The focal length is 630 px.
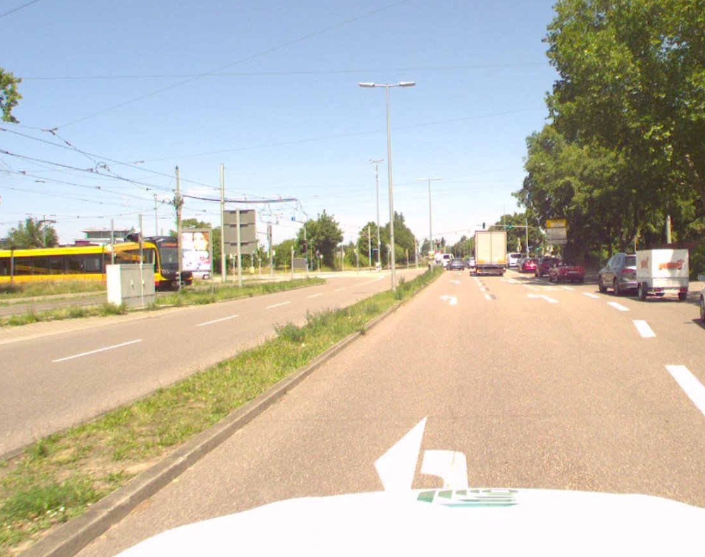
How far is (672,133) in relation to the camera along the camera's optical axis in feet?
91.9

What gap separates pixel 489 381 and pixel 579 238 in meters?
66.9

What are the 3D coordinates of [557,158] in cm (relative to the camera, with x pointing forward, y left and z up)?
(6093, -2122, 1208)

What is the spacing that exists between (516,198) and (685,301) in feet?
162

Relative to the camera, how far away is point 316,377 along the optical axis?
8.44m

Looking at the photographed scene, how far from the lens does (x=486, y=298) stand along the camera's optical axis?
22.7 metres

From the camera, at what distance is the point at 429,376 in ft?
26.3

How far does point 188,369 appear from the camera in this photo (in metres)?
9.87

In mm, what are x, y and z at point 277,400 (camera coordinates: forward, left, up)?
(7135, 737, -1312)

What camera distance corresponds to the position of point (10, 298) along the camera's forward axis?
37.0 metres

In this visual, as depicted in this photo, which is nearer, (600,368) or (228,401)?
(228,401)

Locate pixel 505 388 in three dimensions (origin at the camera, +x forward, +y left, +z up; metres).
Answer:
(7.03, -1.79, -1.25)

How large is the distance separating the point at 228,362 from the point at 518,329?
608cm

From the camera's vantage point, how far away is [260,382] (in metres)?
8.01

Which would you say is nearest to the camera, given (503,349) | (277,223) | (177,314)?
(503,349)

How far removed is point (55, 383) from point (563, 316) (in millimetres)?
10744

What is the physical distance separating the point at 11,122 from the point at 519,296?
30.8 meters

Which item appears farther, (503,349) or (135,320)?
(135,320)

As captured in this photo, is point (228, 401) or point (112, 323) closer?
point (228, 401)

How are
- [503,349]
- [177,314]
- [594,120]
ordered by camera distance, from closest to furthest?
[503,349]
[177,314]
[594,120]

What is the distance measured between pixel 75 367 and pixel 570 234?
219 ft

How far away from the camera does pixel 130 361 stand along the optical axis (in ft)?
37.6

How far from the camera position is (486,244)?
164 ft
